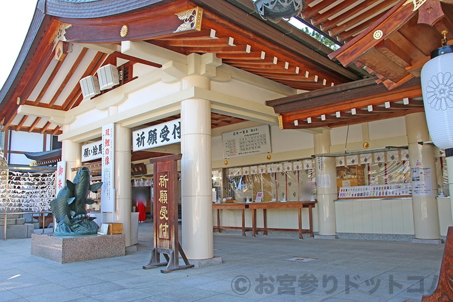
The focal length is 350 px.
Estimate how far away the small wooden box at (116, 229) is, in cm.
759.0
